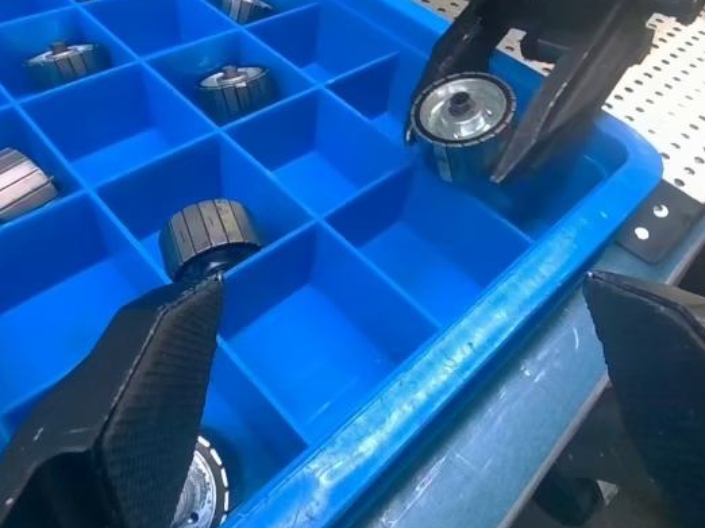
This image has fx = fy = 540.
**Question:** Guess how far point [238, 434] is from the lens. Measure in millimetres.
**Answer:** 173

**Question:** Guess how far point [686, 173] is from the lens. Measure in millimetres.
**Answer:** 312

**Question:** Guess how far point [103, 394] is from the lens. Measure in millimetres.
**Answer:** 64

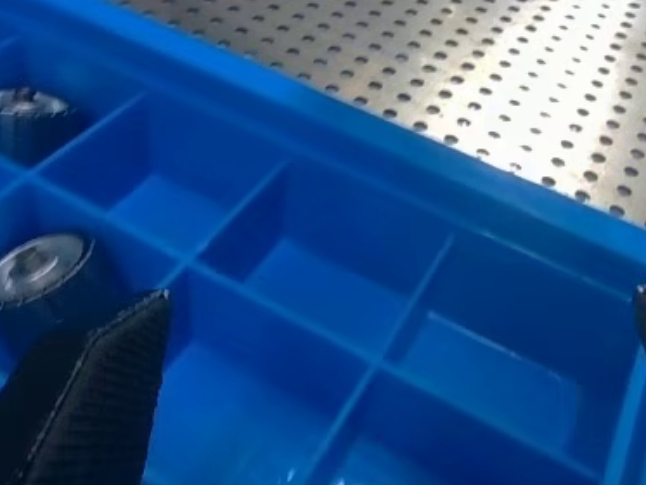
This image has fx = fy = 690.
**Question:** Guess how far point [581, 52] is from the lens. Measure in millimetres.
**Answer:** 372

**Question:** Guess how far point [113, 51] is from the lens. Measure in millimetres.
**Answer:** 221

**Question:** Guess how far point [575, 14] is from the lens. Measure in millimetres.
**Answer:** 404

